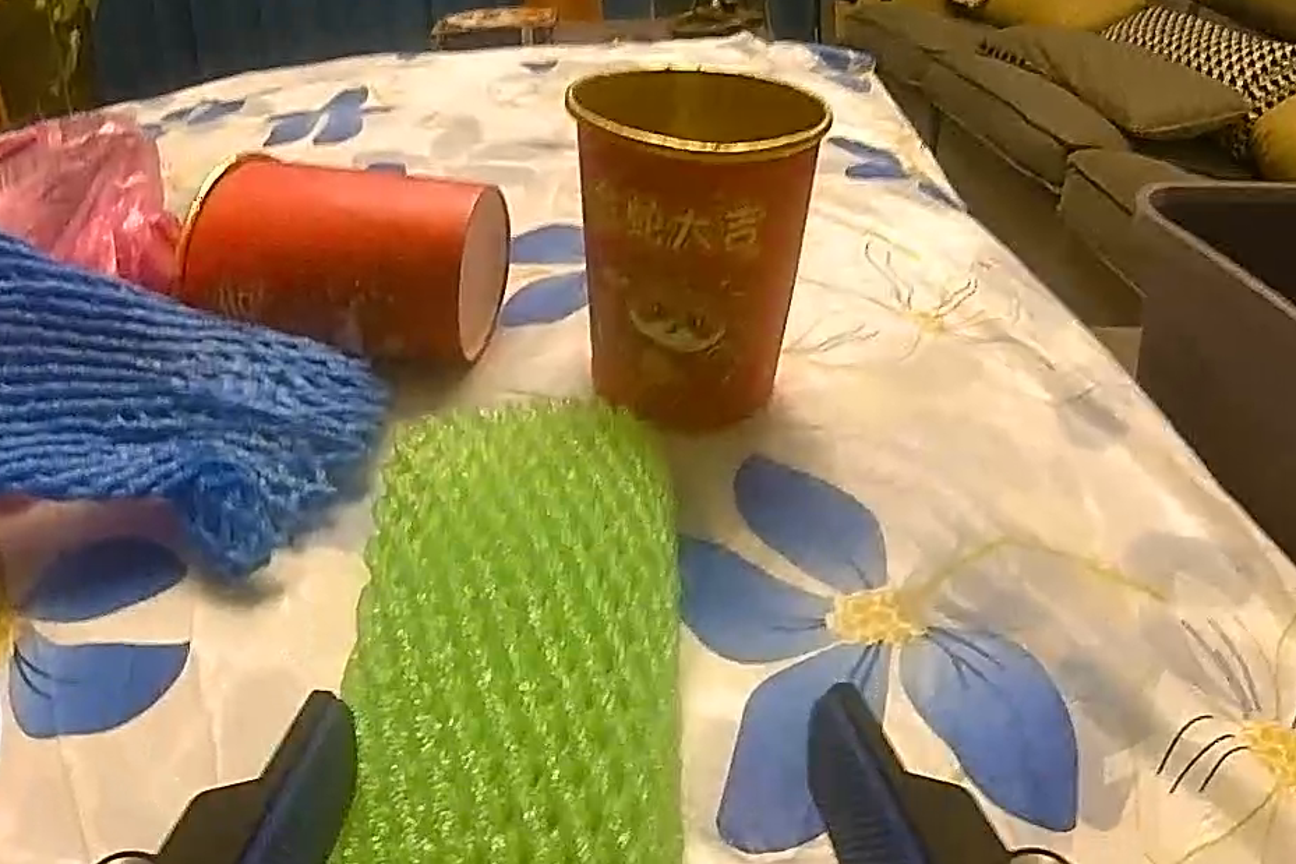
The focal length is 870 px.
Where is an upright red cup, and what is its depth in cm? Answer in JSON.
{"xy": [694, 253], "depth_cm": 18.5}
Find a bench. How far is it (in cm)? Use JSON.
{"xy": [931, 448], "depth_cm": 21.4}
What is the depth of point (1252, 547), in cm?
17.7
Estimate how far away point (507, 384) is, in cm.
24.1
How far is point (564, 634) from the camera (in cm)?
14.1
